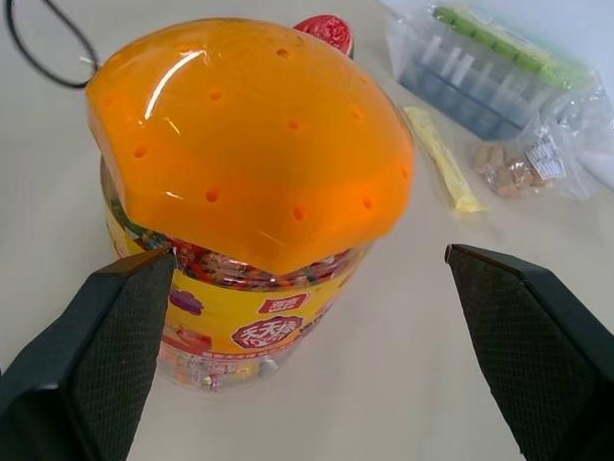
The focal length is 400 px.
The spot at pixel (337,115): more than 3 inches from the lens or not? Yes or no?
Yes.
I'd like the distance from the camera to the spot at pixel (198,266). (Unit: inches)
About 5.6 inches.
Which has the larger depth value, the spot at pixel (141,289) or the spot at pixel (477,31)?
The spot at pixel (477,31).
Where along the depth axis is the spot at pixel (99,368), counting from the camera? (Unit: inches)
About 2.4 inches.
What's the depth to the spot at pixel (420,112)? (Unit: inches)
About 22.5 inches.
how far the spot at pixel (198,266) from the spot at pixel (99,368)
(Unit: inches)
About 3.2 inches.
